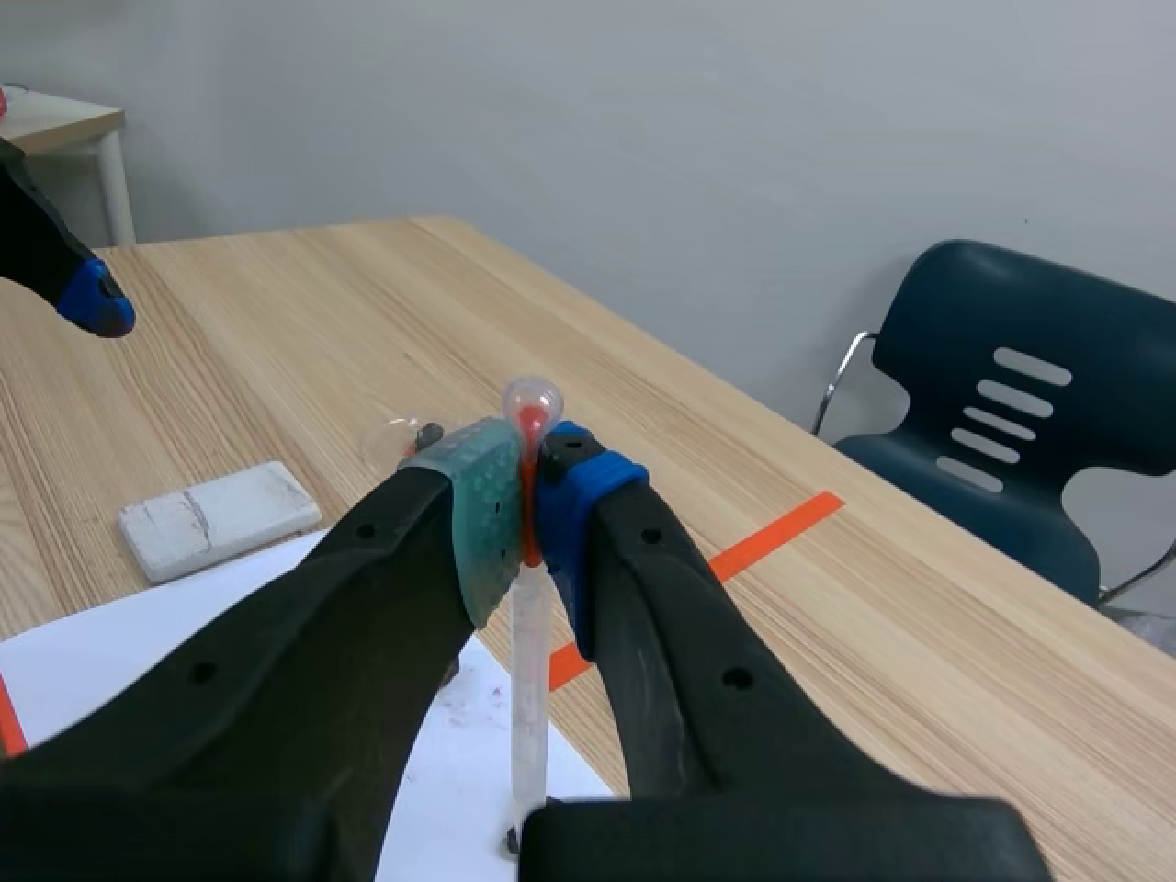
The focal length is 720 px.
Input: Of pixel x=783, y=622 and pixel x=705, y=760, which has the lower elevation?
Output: pixel x=783, y=622
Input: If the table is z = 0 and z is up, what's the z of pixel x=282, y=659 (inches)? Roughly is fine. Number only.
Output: 11
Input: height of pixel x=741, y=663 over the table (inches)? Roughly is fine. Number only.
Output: 11
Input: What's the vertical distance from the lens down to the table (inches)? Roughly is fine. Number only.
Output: 13
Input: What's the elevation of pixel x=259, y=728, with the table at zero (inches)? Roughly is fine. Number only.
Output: 11
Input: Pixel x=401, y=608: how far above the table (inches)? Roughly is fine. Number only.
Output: 11
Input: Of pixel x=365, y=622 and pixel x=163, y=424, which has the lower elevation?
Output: pixel x=163, y=424
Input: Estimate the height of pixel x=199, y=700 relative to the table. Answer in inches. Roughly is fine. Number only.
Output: 11
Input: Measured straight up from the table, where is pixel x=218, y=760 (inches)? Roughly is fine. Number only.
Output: 11
